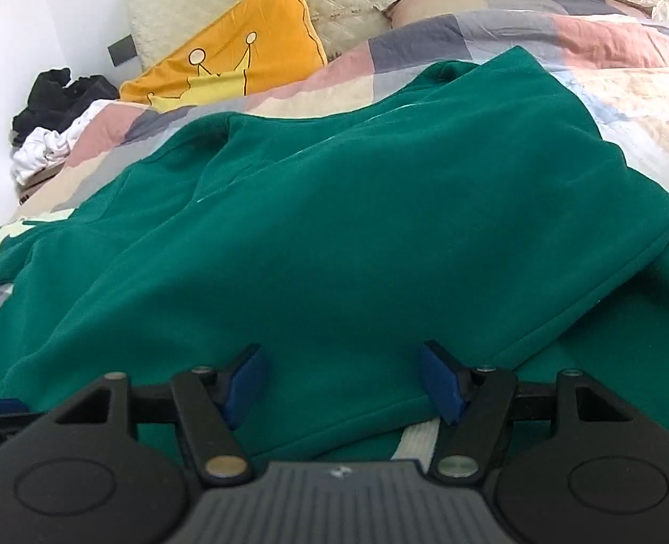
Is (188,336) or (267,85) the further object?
(267,85)

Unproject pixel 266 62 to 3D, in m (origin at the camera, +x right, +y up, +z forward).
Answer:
(-0.154, 0.468, 0.791)

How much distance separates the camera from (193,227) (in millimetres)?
198

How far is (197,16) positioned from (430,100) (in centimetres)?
102.0

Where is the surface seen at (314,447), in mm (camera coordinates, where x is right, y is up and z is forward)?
(-7, -60, 127)

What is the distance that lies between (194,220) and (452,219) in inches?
5.18

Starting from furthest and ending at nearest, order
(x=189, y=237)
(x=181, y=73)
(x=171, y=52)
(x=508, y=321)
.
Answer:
(x=171, y=52), (x=181, y=73), (x=189, y=237), (x=508, y=321)

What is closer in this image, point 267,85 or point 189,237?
point 189,237

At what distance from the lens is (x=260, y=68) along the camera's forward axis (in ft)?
2.58

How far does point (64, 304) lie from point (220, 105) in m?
0.60

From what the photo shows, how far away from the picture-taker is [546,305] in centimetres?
13.3

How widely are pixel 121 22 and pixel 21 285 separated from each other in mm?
1289

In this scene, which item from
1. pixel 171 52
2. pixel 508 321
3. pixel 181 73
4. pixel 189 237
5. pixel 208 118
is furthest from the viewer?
pixel 171 52

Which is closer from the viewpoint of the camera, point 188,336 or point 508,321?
point 508,321

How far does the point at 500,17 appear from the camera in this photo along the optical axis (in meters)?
0.55

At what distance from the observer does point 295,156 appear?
21.1cm

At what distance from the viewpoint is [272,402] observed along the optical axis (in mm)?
140

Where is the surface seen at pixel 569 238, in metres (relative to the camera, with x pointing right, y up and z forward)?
(0.096, 0.013, 0.141)

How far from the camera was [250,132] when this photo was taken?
370mm

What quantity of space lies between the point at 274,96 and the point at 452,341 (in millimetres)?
624

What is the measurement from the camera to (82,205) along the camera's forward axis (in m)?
0.50

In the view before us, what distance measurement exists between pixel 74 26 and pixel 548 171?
170.7 centimetres

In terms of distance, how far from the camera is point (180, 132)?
18.31 inches
